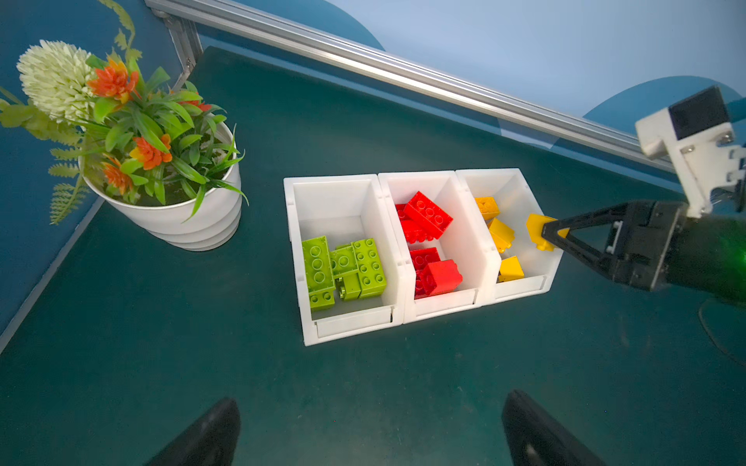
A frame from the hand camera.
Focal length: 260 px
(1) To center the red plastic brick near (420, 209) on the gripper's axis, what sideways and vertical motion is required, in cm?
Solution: Right 8.1 cm and down 2.6 cm.
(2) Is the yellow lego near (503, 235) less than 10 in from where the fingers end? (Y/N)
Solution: N.
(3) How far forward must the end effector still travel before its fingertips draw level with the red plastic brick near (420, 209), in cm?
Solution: Around 29.9 cm.
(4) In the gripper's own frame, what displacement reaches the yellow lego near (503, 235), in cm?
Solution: Right 21.5 cm, down 6.8 cm and forward 30.9 cm.
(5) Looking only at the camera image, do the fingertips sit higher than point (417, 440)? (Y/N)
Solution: Y.
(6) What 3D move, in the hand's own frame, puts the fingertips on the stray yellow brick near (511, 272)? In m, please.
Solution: Right 0.219 m, down 0.109 m and forward 0.273 m.
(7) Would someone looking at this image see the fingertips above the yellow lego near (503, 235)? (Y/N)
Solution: N.
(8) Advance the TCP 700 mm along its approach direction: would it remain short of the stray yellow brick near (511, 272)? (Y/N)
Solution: N.
